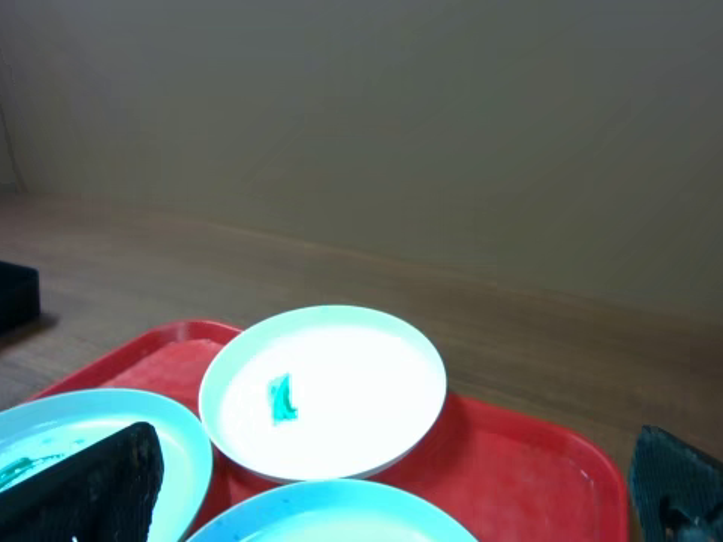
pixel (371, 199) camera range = 663 mm
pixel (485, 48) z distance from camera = 534 mm
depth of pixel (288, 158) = 693 mm
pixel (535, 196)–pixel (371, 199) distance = 215 mm
